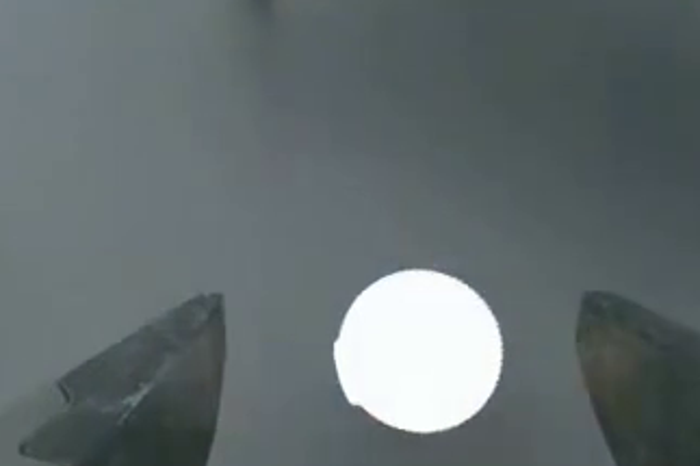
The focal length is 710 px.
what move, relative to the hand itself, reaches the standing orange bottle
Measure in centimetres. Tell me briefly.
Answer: 0.4 cm right, 0.8 cm down and 0.3 cm forward, gripper frame.
